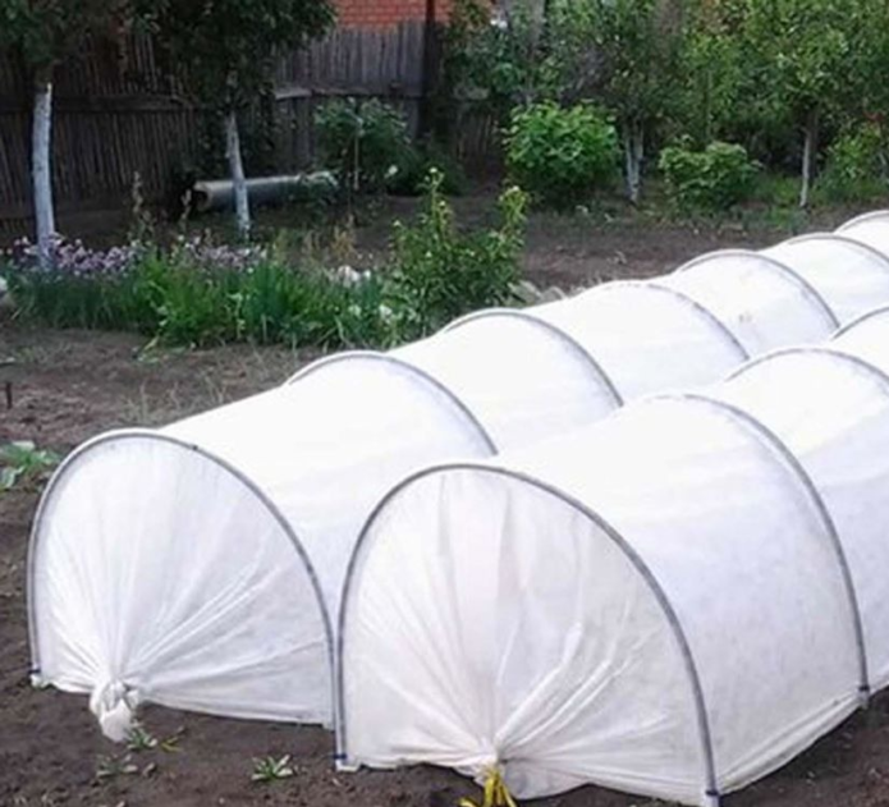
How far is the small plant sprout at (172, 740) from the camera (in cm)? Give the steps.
Edges: (182, 725), (173, 752)
Real size: about 8.3 cm
Apparent size = sqrt((182 - 173)^2 + (752 - 725)^2) = 28 px
Focal length: about 1790 px
Distance from the camera = focal length * real size / apparent size = 1790 * 8.3 / 28 = 530.6 cm
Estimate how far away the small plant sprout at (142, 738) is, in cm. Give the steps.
Edges: (132, 726), (154, 748)
Real size: about 9.0 cm
Apparent size = sqrt((154 - 132)^2 + (748 - 726)^2) = 31 px
Distance from the camera = focal length * real size / apparent size = 1790 * 9.0 / 31 = 519.7 cm
